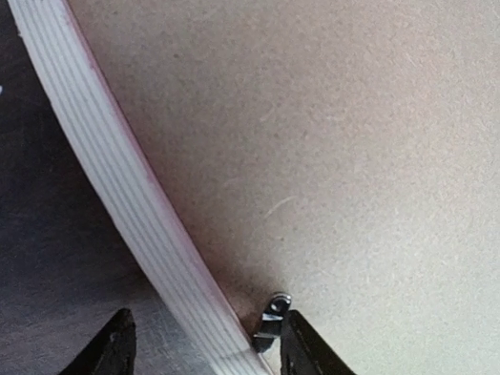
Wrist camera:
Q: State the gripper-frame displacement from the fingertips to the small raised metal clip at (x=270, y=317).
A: It needs 0.019 m right, 0.005 m up and 0.001 m back.
